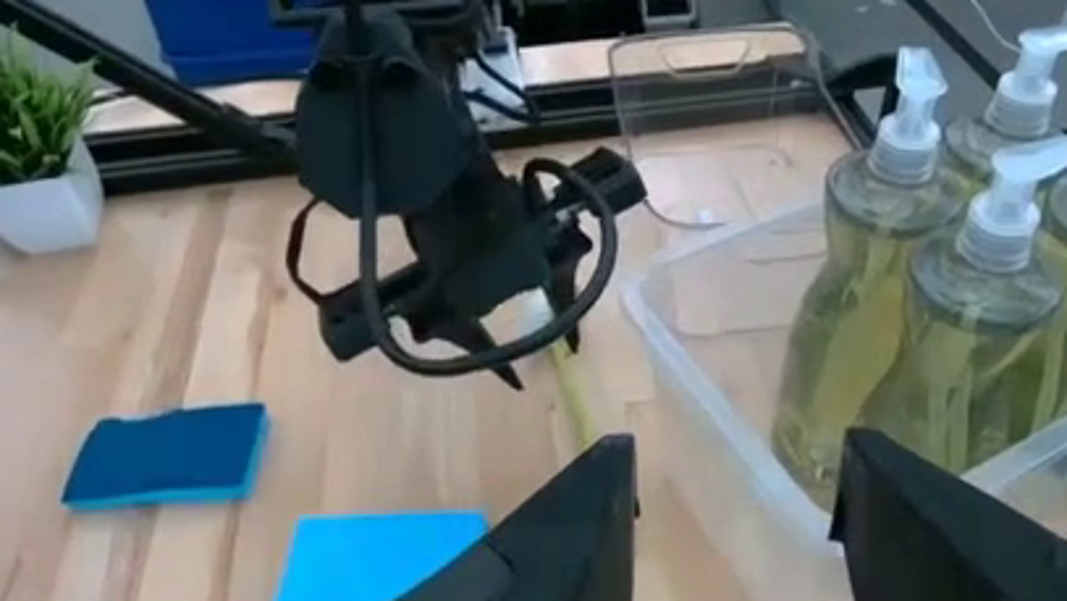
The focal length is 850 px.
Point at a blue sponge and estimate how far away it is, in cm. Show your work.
Position in the image: (176, 457)
Edge pixels: (74, 464), (260, 450)
Apparent size = √((260 − 74)² + (464 − 450)²) = 187 px
Real size ≈ 11.1 cm
Distance from the camera = focal length × real size / apparent size = 850 × 11.1 / 187 = 50.5 cm
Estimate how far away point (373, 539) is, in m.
0.465
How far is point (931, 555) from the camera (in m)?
0.077
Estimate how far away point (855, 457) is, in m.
0.098
